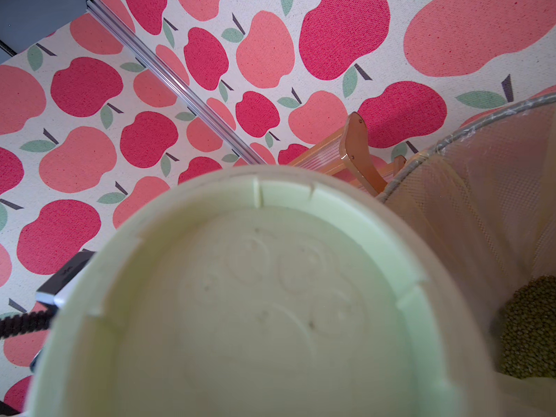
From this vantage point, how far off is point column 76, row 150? About 612 millimetres.
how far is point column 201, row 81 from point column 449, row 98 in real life About 664 millimetres.
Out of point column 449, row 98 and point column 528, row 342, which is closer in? Point column 528, row 342.
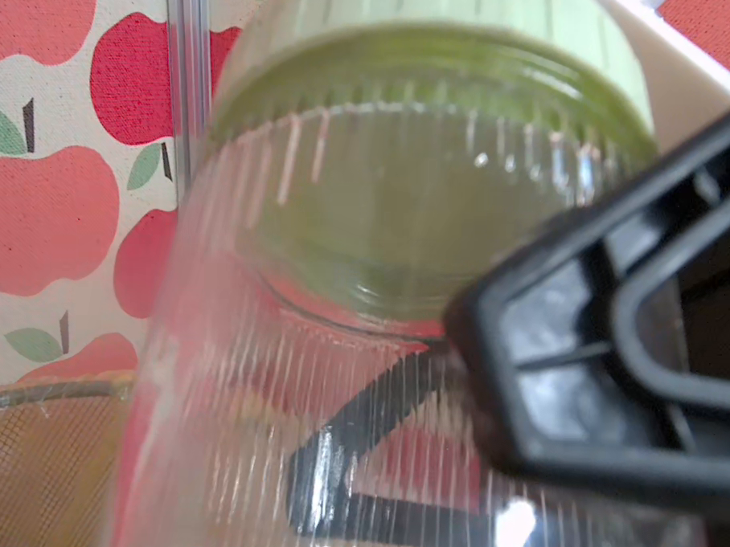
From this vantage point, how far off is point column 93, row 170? About 599 millimetres.
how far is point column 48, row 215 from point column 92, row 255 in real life About 67 millimetres.
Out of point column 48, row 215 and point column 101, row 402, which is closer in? Point column 101, row 402.
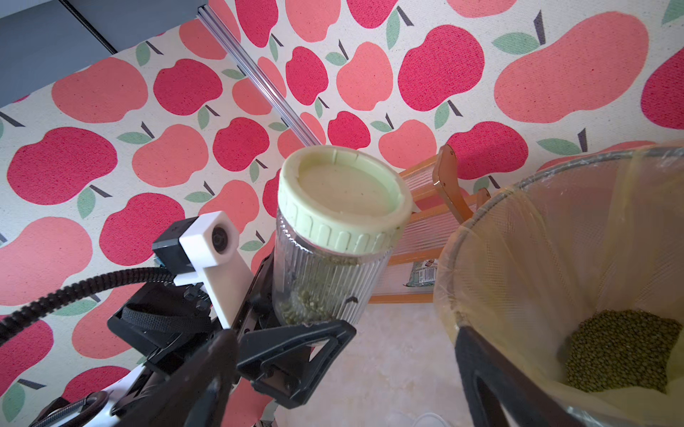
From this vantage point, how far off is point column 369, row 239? About 116 millimetres.
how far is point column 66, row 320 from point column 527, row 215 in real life About 914 millimetres.
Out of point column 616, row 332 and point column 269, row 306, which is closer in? Point column 269, row 306.
